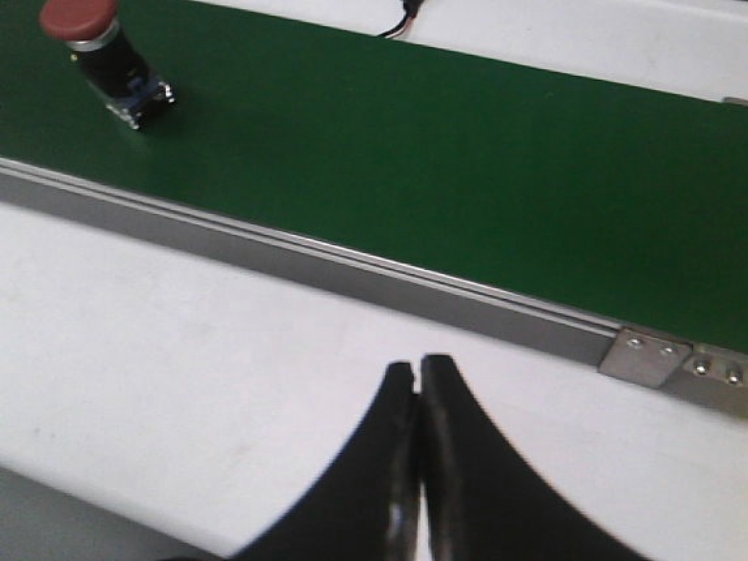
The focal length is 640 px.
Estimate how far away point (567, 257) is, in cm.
32.6
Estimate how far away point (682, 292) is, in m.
0.313
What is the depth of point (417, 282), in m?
0.339
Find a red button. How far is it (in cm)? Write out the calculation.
Location: (80, 12)
Opposite edges: (41, 11), (115, 11)
Span in pixels = 115 - 41 = 74 px
Physical span: about 3.5 cm
Depth = focal length * physical span / span in pixels = 640 * 3.5 / 74 = 30.3 cm
